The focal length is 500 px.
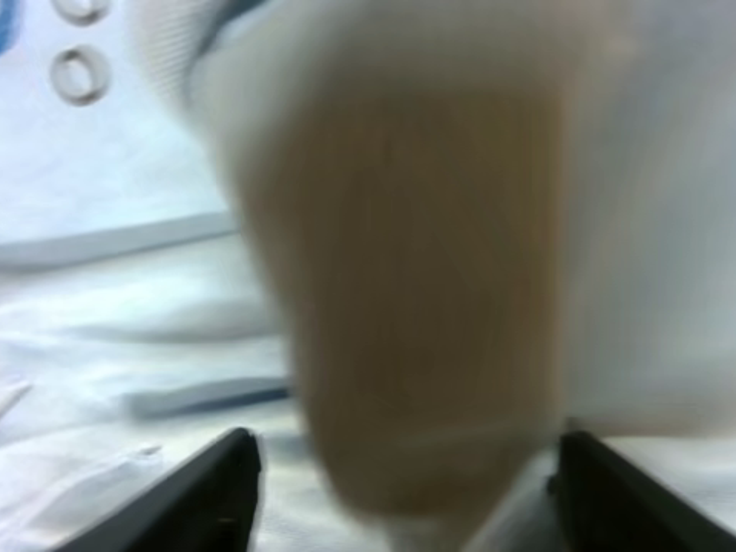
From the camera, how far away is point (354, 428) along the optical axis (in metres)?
0.15

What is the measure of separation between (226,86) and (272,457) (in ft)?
0.36

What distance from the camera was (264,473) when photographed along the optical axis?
0.16 m

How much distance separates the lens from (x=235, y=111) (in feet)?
0.44

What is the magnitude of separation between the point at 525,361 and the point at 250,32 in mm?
112

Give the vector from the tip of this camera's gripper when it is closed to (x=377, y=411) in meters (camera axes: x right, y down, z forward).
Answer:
(-0.004, 0.006, 0.054)

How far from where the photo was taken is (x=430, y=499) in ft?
0.50

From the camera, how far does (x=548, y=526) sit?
148mm

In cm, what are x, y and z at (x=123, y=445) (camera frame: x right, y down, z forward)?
(-8.2, 5.7, 17.4)

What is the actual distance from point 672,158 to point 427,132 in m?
0.06

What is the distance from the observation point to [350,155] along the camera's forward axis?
0.13 metres

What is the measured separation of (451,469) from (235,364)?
73mm

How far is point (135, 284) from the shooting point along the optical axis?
154 millimetres

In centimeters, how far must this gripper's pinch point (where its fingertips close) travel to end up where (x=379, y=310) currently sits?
5.2

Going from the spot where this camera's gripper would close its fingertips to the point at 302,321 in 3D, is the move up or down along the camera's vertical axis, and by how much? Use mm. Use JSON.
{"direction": "up", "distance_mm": 21}

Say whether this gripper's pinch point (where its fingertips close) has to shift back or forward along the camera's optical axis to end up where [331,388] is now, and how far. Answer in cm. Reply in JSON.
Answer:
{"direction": "forward", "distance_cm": 5.5}

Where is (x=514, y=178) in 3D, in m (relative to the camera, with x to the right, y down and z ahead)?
(0.037, -0.024, 0.122)

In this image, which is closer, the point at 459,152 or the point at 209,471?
the point at 209,471

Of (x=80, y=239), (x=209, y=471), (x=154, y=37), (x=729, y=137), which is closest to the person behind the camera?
(x=209, y=471)

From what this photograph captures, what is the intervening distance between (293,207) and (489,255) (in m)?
0.05

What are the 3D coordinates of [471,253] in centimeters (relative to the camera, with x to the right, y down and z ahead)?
(2.7, -0.6, 13.0)

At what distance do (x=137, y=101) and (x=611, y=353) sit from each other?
14.8cm

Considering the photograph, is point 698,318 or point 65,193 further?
point 65,193

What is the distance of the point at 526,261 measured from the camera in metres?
0.13

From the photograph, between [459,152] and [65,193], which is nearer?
[459,152]

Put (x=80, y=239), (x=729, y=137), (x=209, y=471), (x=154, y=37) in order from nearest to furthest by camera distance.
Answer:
(x=209, y=471) → (x=729, y=137) → (x=154, y=37) → (x=80, y=239)

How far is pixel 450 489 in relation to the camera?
15.1 cm
